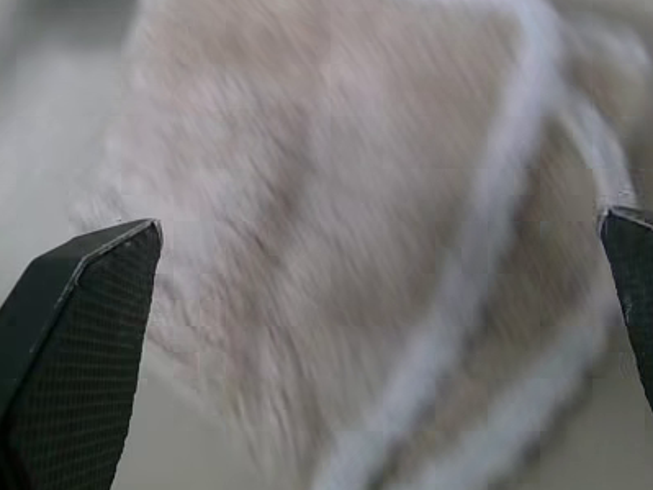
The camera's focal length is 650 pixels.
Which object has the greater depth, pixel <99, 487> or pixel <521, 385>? Pixel <521, 385> is the more distant one.
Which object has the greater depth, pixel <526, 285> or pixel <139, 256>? Pixel <526, 285> is the more distant one.
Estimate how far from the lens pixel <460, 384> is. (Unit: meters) Estimated at 0.134 m.
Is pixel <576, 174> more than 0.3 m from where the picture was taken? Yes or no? no
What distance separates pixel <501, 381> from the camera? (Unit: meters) Estimated at 0.130 m.
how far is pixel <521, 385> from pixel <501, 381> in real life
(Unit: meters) Around 0.004 m.
